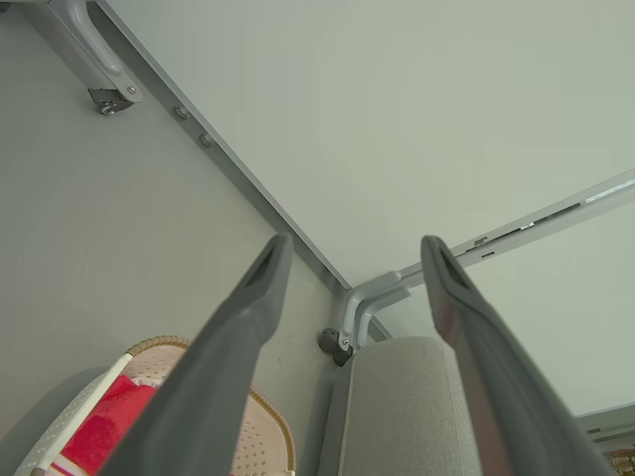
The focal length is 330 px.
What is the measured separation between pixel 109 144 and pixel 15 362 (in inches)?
15.64

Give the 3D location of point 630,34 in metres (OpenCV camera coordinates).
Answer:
(0.570, -0.373, 0.504)

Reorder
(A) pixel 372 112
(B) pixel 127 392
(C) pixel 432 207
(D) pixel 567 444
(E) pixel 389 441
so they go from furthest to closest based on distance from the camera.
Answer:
(C) pixel 432 207 → (A) pixel 372 112 → (E) pixel 389 441 → (B) pixel 127 392 → (D) pixel 567 444

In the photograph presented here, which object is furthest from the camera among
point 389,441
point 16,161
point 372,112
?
point 372,112

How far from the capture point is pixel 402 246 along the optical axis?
872 mm

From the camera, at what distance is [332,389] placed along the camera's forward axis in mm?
841

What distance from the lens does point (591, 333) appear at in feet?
3.071

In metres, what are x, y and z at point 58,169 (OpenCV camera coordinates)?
(-0.417, -0.111, 0.543)

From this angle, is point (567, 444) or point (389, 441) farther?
point (389, 441)

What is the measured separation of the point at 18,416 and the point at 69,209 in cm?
29.3

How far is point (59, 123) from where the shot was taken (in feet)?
1.873

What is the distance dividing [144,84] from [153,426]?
0.890m

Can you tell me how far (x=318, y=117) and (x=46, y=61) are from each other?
0.510 m

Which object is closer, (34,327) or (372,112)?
(34,327)

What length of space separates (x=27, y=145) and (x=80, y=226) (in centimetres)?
14.8

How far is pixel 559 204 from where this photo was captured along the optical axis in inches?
28.64

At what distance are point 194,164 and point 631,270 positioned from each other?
3.842ft

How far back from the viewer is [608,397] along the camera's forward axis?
110.6 centimetres

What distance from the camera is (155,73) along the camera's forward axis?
2.469ft

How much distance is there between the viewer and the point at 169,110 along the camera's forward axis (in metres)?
0.798

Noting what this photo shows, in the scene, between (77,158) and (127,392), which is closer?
(127,392)

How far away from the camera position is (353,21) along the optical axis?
59.1 cm

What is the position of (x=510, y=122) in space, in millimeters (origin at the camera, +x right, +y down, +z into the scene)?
(408, -245, 640)
